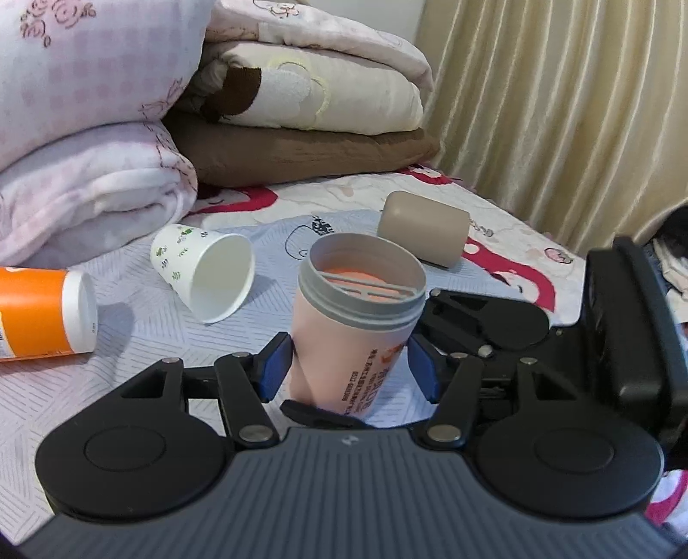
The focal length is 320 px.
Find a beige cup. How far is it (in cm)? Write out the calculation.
Pixel: (424, 227)
Edge pixels: (382, 215), (464, 243)
Apparent span = √((464 - 382)² + (243 - 215)²) = 87 px
Physical span ≈ 10.4 cm
Depth = focal length × physical span / apparent span = 320 × 10.4 / 87 = 38.3 cm
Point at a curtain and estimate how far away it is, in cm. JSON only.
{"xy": [559, 107], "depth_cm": 76.2}
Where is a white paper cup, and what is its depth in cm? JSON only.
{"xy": [206, 275], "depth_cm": 22.5}
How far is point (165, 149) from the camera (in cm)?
30.4
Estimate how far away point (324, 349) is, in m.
0.133
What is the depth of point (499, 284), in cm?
40.4
